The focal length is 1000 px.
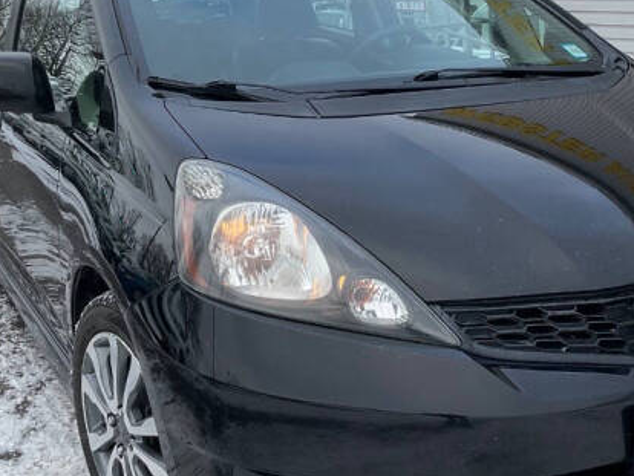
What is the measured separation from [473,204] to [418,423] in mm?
490

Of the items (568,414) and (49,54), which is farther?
(49,54)

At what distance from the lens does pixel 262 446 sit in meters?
1.94

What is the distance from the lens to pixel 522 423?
184cm

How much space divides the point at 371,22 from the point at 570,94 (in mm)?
768

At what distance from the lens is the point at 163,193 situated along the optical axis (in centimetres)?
221

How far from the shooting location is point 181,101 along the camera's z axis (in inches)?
97.3

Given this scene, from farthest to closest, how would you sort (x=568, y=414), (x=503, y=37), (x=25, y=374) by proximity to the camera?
(x=25, y=374)
(x=503, y=37)
(x=568, y=414)

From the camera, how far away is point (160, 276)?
7.05 ft

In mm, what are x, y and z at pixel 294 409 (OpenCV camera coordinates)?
(-39, 319, 1908)

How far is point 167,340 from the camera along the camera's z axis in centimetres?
209

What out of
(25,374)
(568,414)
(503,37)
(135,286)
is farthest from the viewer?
(25,374)

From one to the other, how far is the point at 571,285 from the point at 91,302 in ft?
3.93

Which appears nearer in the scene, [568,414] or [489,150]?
[568,414]

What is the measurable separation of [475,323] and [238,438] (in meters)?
0.50

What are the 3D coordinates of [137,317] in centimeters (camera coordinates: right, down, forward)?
(-38, 17, 221)

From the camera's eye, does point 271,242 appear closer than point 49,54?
Yes

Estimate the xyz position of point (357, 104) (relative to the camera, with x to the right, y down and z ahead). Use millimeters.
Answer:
(102, -335, 2516)

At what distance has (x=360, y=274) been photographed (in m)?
1.96

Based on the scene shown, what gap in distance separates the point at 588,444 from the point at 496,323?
0.92 feet

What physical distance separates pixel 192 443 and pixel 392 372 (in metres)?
0.45

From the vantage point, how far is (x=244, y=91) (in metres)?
2.60

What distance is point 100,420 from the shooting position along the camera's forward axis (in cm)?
257
